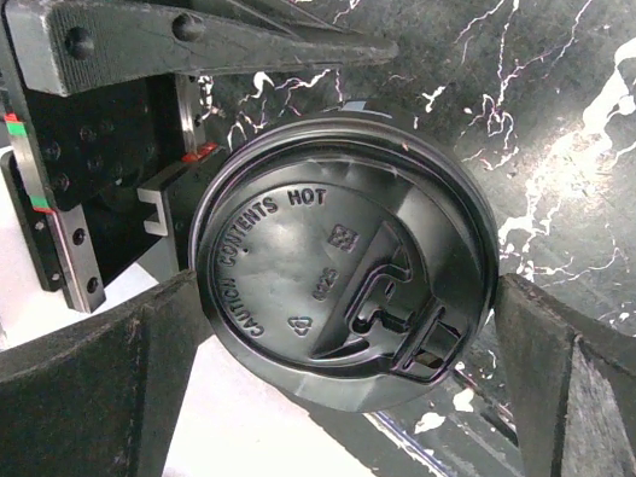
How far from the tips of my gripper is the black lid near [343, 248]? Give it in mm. 16 millimeters
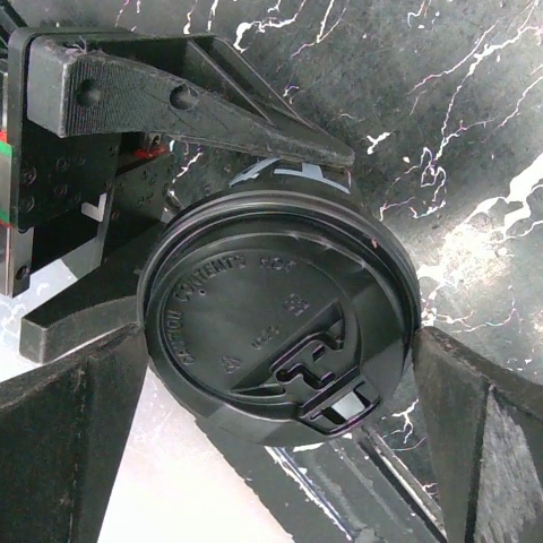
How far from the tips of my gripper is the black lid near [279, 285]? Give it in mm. 20 millimeters
